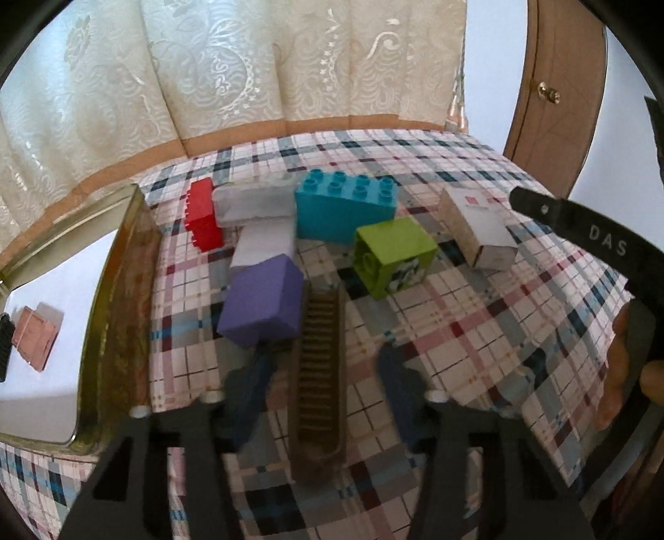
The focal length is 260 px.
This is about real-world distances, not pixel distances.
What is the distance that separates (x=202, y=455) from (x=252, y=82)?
36.2 centimetres

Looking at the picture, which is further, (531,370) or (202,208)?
(202,208)

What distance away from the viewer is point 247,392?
0.238ft

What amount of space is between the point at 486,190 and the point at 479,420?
28.5cm

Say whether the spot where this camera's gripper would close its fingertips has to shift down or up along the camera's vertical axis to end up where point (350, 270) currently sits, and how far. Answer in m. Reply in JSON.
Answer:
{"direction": "up", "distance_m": 0.043}

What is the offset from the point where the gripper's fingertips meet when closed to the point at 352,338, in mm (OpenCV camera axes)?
(15, -6, 2)

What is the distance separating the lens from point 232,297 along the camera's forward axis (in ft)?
0.411

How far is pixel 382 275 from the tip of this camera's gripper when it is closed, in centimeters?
5.0

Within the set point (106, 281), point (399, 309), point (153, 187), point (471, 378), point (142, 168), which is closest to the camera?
point (106, 281)

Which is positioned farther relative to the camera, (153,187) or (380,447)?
(153,187)

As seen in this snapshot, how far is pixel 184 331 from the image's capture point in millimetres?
133

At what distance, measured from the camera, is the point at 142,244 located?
0.481 ft

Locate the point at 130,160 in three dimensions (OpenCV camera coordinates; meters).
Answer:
(-0.280, -0.178, 0.254)

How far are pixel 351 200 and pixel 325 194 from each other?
0.017 m

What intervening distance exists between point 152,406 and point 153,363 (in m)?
0.026

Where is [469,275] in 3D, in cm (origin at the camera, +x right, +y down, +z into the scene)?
(10.5, -0.6, 16.2)

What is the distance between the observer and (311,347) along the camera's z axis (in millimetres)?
113

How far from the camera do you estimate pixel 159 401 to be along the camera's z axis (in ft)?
0.345

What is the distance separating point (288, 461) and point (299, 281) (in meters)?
0.088

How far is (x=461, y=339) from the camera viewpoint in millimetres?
131

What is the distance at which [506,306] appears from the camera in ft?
0.474

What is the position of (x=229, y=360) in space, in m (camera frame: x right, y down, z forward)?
(-0.050, 0.040, 0.123)

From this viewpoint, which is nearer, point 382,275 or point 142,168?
point 382,275

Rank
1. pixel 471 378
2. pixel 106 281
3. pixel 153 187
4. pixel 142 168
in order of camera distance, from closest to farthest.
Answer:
pixel 106 281
pixel 471 378
pixel 153 187
pixel 142 168

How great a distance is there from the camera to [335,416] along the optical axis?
0.311 ft

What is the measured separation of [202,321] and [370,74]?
37.6 cm

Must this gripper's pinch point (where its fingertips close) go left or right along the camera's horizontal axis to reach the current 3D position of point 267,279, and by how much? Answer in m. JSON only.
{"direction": "left", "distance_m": 0.028}
